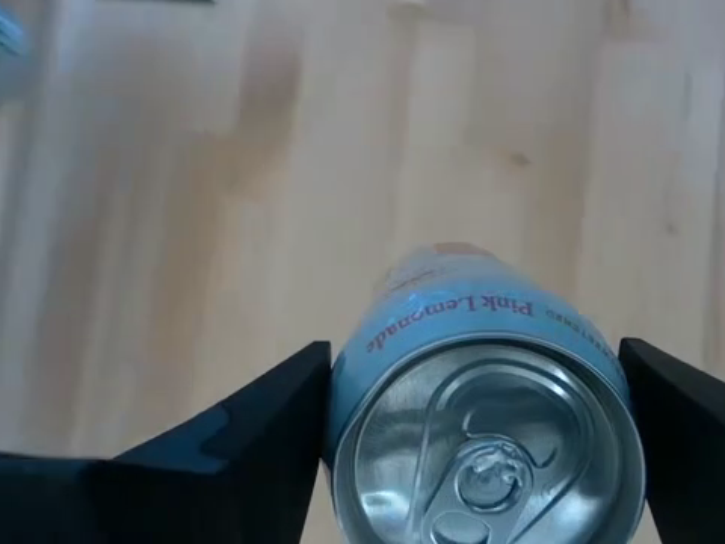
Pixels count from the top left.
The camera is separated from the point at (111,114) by 429 mm.
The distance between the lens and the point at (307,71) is 401 mm.
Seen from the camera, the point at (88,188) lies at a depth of 426 mm.
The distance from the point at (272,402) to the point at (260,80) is 379 mm.
